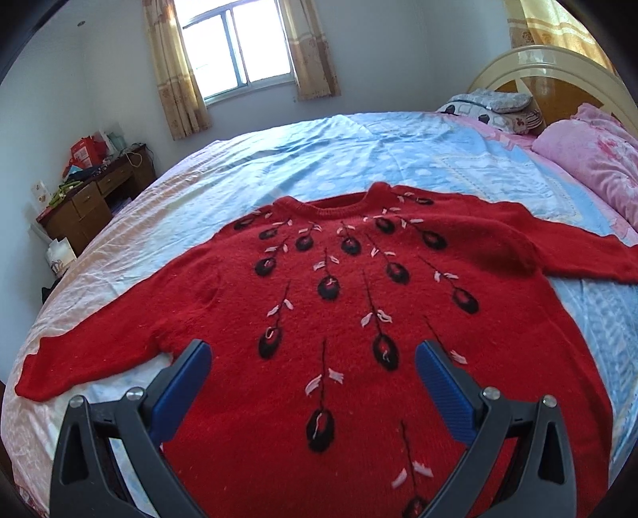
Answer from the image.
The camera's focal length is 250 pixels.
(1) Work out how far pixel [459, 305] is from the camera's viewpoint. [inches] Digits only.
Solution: 6.7
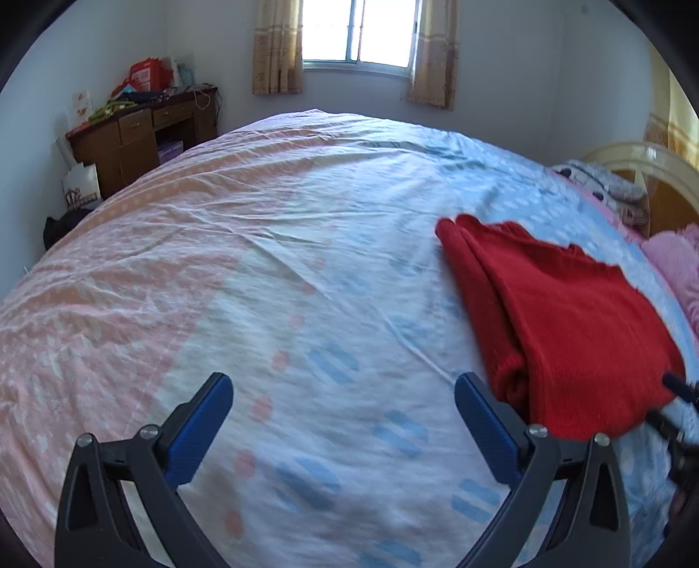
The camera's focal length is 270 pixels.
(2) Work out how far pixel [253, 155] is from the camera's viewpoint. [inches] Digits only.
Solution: 15.5
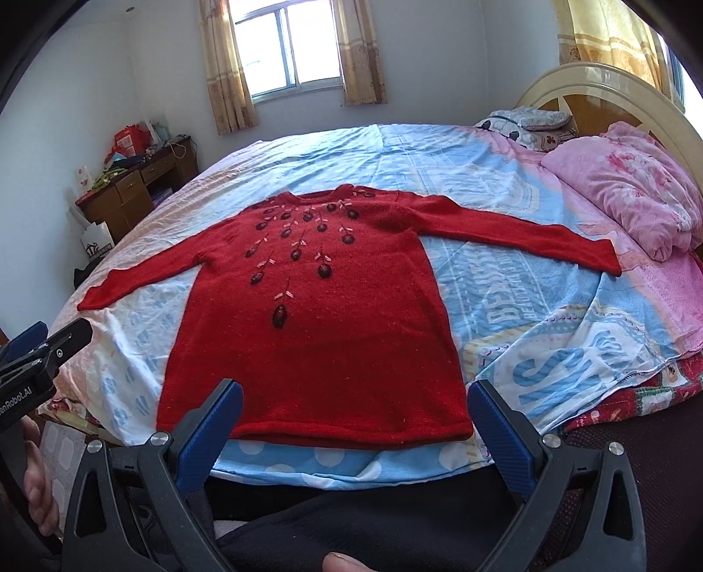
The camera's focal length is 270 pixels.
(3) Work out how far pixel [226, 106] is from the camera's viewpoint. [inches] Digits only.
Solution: 66.9
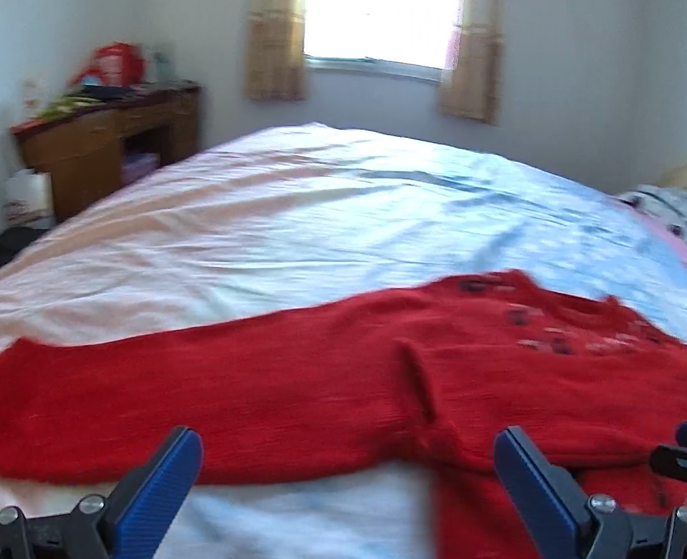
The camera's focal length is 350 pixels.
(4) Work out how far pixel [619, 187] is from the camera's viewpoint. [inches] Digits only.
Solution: 70.0
